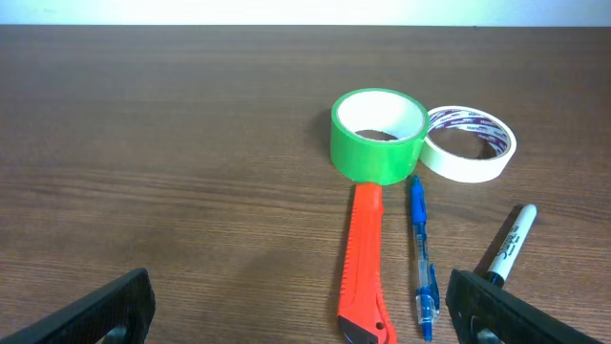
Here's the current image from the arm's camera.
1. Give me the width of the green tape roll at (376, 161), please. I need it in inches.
Just about 3.2 inches.
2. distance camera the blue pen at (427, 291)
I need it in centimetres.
21.6 centimetres.
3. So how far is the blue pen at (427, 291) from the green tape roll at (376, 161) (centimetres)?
I get 11.1 centimetres.
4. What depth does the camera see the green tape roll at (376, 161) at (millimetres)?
Close to 272 millimetres.
